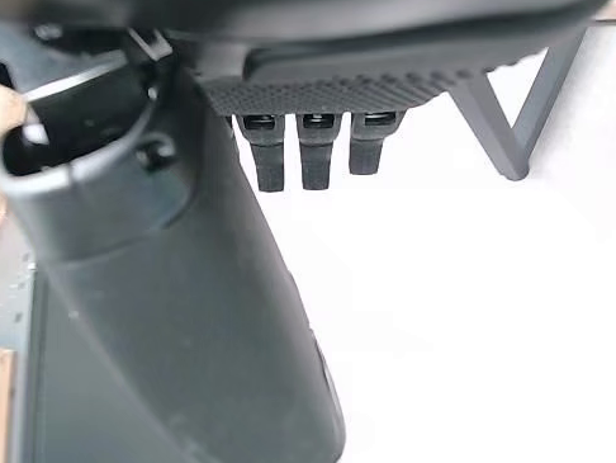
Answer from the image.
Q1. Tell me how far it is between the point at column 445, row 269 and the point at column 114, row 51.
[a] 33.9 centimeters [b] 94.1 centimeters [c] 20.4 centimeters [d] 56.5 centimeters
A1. d

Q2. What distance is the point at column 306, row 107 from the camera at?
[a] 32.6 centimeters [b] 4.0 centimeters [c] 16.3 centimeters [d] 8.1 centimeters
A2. d

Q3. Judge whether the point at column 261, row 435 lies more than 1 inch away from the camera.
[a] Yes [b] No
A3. a

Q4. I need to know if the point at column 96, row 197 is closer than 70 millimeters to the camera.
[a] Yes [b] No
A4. a

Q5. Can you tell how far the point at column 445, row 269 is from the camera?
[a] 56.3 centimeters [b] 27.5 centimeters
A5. a

